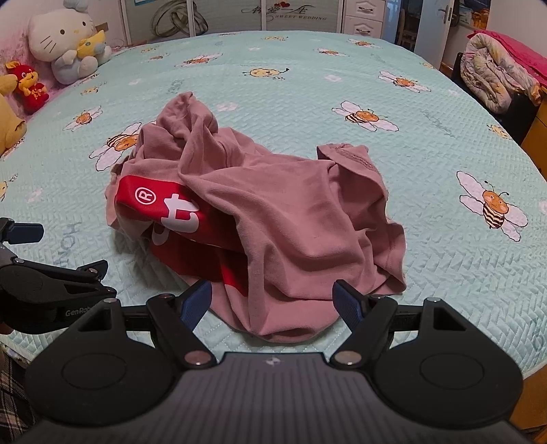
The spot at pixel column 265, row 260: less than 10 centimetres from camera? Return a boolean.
false
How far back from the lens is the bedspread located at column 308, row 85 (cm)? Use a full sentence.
Seen from the camera, the bedspread located at column 308, row 85 lies at a depth of 62 centimetres.
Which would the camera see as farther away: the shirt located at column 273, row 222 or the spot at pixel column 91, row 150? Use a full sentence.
Measured from the camera, the farther of the shirt located at column 273, row 222 and the spot at pixel column 91, row 150 is the spot at pixel column 91, row 150.
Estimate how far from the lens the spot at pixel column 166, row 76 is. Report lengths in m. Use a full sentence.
From the viewpoint of this photo, the spot at pixel column 166, row 76 is 0.71 metres away.
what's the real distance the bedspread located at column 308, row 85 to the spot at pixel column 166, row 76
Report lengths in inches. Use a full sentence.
The distance of the bedspread located at column 308, row 85 from the spot at pixel column 166, row 76 is about 19 inches.
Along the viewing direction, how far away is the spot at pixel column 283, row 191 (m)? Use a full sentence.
The estimated depth of the spot at pixel column 283, row 191 from the camera is 0.27 metres.
